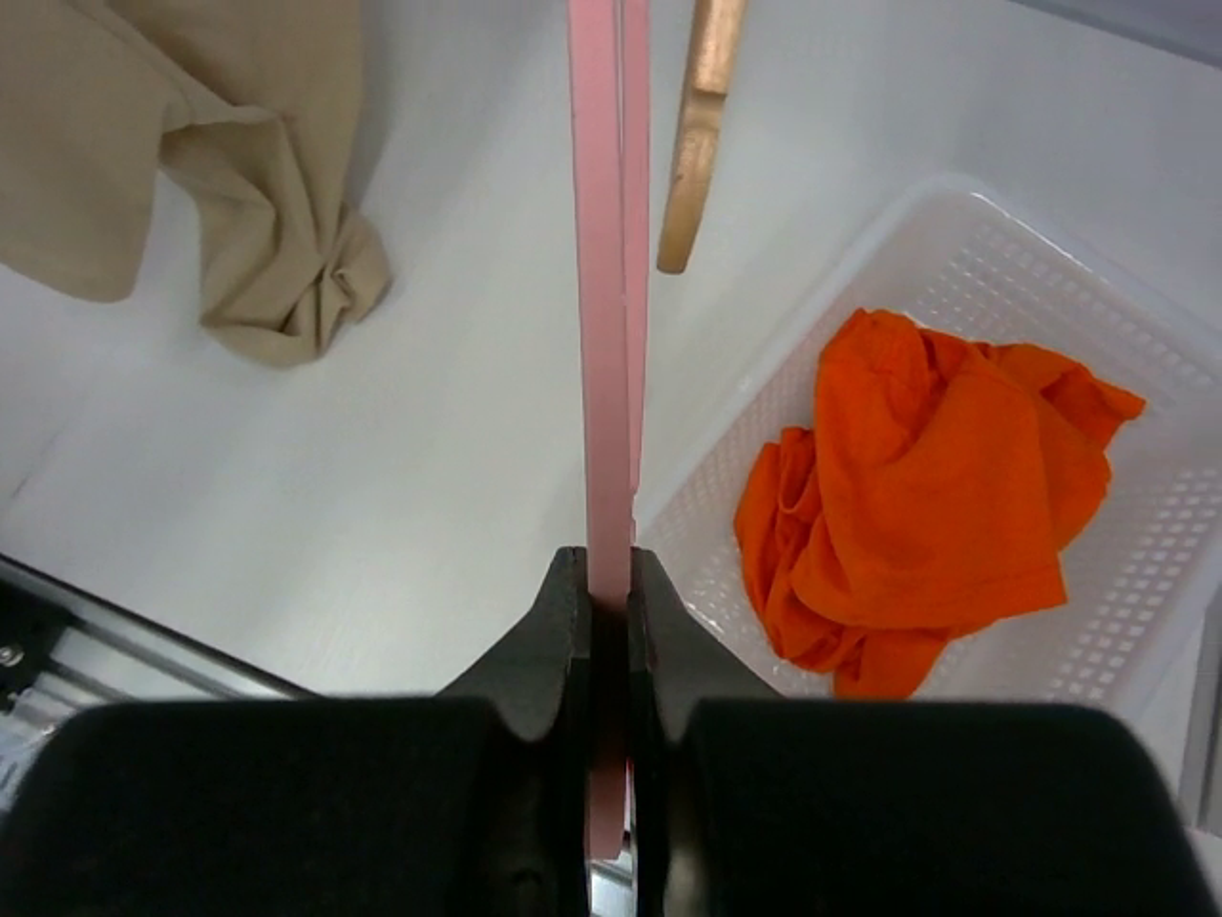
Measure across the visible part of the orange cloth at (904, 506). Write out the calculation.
Actual size ≈ 17.9 cm
Edges: (765, 450), (1058, 569)
Size in pixels = √((1058 - 765)² + (569 - 450)²) = 316 px
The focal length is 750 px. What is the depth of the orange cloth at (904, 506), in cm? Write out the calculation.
Distance from the camera = focal length × actual size / size in pixels = 750 × 17.9 / 316 = 42.5 cm
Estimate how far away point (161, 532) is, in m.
0.504
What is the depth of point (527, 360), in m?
0.535
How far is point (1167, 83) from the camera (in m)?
0.596
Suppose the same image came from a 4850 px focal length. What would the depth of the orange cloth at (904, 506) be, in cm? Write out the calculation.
Distance from the camera = focal length × actual size / size in pixels = 4850 × 17.9 / 316 = 274.7 cm
